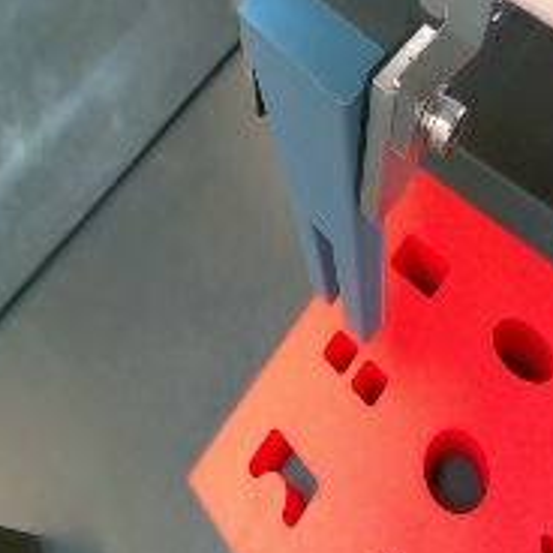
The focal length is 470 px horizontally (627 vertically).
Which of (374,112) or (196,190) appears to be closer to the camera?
(374,112)

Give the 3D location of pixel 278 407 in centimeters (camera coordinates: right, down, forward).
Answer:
(0.1, 6.3, 30.8)

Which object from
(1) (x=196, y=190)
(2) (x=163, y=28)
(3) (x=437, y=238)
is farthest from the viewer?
(2) (x=163, y=28)

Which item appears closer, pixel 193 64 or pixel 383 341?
pixel 383 341

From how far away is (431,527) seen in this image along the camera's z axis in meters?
0.26

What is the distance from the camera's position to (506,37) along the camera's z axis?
0.31m

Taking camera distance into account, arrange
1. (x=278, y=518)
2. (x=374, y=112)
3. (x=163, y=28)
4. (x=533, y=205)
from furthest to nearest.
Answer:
(x=163, y=28) > (x=533, y=205) > (x=278, y=518) > (x=374, y=112)

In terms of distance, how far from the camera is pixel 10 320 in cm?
46.8

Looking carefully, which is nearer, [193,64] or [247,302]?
[247,302]

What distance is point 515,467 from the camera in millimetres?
255

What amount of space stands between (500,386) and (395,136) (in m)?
0.21

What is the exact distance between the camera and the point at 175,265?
0.43 meters

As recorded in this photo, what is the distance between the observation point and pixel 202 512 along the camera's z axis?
13.68 inches

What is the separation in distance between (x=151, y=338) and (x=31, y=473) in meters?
0.12

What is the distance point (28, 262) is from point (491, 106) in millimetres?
441

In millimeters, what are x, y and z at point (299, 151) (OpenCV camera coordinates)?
(7, -29, 142)

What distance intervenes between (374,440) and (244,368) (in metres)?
0.13

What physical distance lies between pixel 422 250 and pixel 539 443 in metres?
0.12

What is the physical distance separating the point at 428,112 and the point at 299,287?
294 millimetres

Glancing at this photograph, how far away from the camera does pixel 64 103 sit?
0.48 meters

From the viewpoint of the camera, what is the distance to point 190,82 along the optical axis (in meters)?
0.51

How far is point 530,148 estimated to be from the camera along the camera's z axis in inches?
13.41

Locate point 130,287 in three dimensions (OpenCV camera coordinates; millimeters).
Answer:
(-134, 7, 440)
